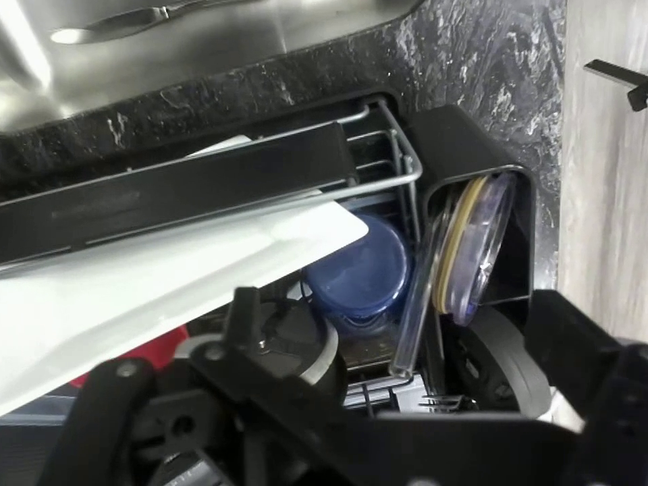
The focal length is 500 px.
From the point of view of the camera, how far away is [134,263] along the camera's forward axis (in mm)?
283

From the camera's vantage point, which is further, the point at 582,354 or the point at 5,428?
the point at 5,428

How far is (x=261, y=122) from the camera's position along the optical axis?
0.374 meters

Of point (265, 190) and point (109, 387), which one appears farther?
point (265, 190)

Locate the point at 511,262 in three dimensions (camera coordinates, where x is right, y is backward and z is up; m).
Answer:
(0.120, -0.322, -0.012)

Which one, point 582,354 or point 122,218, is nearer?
point 582,354

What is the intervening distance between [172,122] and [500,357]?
1.002 ft

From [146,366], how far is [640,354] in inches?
4.45

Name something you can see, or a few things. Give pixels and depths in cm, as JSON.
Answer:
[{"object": "plate", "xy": [142, 296], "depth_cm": 25.4}, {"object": "straw", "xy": [413, 331], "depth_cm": 23.3}]

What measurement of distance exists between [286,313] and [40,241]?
16.1 centimetres

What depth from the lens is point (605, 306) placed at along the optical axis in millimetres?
1929

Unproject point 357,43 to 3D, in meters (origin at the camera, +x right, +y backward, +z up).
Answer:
(0.025, -0.380, 0.152)

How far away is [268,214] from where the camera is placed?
0.280 metres

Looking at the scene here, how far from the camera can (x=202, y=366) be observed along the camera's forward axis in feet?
0.356

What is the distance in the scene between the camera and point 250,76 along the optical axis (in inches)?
15.45

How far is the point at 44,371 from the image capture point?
209 mm

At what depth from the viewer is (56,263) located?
0.291 metres

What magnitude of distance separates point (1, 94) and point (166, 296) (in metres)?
0.308
